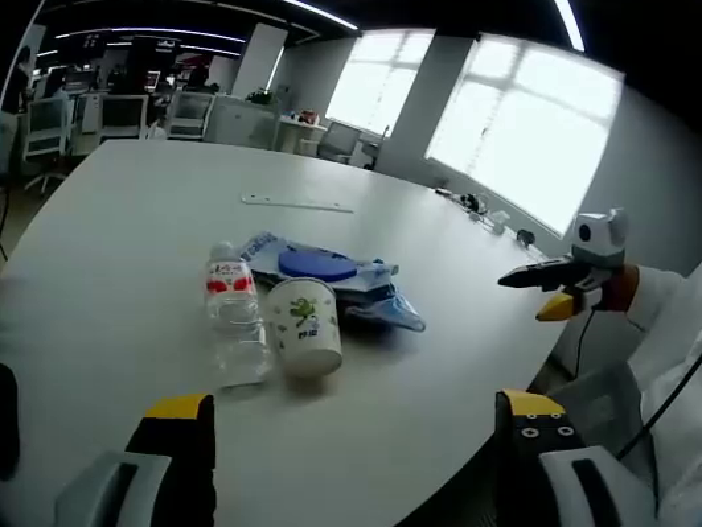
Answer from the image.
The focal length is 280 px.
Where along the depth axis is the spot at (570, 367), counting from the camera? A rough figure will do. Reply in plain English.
The camera is separated from the spot at (570, 367) by 6 ft.
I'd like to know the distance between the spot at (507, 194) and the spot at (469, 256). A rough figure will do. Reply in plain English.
Measured in 3D, the distance from the spot at (507, 194) to the spot at (469, 256) is 6 ft.
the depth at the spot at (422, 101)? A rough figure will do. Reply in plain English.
The camera sees the spot at (422, 101) at a depth of 9 ft.
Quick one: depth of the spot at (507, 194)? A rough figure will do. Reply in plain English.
As far as I can tell, the spot at (507, 194) is 7 ft from the camera.
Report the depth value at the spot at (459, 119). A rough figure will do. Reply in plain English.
The distance from the camera to the spot at (459, 119) comes out to 8 ft.
